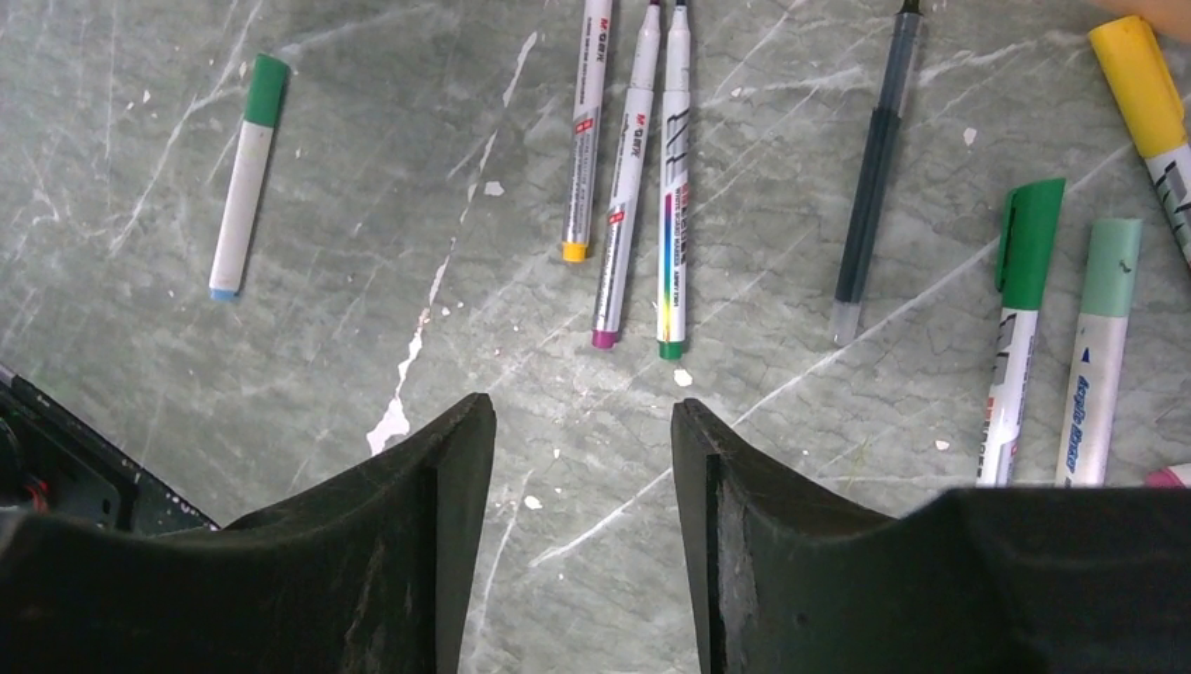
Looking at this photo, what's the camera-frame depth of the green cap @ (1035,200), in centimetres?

19.0 cm.

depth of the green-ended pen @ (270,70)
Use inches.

10.9 in.

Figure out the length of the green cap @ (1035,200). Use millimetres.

40 mm.

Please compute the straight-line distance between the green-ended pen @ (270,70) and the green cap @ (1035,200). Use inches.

12.3 in.

